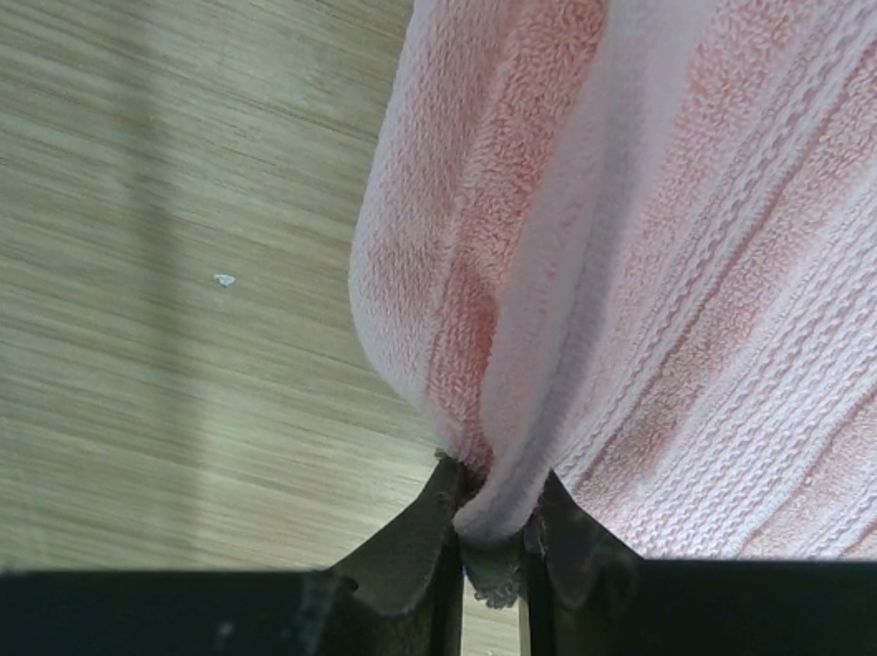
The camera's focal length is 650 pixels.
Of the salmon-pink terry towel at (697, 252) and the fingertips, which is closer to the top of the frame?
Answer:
The salmon-pink terry towel at (697, 252)
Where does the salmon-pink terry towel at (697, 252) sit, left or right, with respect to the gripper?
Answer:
Right
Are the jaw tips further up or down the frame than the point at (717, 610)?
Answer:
Up
